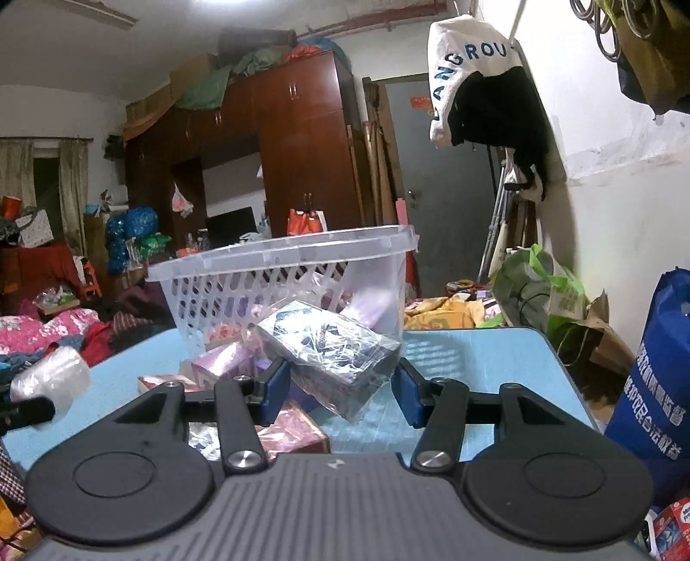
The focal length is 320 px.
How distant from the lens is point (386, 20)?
2283 millimetres

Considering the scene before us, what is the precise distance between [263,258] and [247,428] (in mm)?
204

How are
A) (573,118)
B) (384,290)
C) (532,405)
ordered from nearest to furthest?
1. (532,405)
2. (384,290)
3. (573,118)

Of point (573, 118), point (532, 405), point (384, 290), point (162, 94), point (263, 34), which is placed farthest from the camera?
point (162, 94)

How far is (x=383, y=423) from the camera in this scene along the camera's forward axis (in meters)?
0.22

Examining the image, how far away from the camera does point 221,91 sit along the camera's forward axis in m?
2.45

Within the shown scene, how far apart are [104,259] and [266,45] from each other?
9.366ft

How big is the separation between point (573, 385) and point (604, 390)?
551mm

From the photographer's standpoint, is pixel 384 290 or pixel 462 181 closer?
pixel 384 290

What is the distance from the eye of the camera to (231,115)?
8.202ft

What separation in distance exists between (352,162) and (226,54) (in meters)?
1.83

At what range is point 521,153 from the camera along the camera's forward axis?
1011mm

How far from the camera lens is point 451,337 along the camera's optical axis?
1.150 feet

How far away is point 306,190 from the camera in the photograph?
8.110 feet

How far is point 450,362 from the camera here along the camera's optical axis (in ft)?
0.97

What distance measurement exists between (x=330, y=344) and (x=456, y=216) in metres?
2.61

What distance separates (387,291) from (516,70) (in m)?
1.30

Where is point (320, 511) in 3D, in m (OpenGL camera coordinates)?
(-0.004, -0.038, -0.046)

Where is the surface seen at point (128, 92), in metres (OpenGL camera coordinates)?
(-2.765, 2.559, -2.883)

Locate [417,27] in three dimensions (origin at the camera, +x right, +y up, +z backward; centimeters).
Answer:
(73.7, 256.5, -229.0)

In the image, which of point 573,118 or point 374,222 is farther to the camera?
point 374,222

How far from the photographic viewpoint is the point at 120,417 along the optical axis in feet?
0.20

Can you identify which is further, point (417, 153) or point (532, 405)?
point (417, 153)
